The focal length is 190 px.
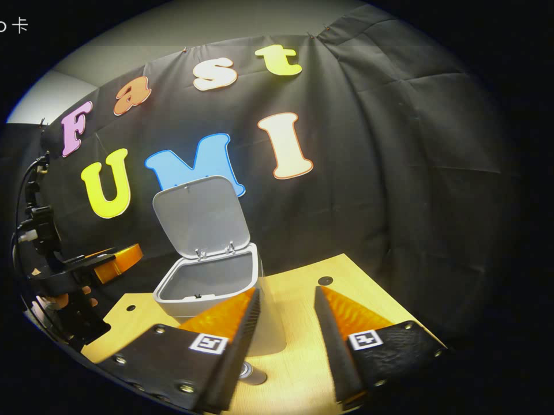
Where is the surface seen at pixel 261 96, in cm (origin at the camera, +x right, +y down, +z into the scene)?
(-6.8, -50.7, 61.7)

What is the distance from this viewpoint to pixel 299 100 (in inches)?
25.38

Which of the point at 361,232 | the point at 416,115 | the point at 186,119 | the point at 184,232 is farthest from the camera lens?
the point at 361,232

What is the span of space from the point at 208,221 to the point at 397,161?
71.4 centimetres

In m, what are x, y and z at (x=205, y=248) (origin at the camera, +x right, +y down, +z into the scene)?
(-0.172, 0.110, 0.407)

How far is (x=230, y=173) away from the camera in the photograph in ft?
2.17

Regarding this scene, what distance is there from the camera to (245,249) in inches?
16.17

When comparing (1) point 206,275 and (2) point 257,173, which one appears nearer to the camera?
(1) point 206,275

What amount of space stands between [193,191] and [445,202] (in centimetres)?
78.8

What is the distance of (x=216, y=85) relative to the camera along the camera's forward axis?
1.870ft

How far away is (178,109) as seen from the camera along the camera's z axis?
1.859ft

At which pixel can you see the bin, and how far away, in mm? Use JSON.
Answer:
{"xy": [209, 285], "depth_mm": 421}

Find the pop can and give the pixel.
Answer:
(253, 374)

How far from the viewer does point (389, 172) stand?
0.65m

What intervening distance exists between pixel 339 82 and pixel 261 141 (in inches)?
20.20

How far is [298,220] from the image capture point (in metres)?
0.74

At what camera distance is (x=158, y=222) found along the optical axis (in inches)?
25.42

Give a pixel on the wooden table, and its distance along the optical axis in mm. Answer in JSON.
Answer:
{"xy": [298, 351], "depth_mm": 315}

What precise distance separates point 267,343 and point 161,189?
67.7 cm
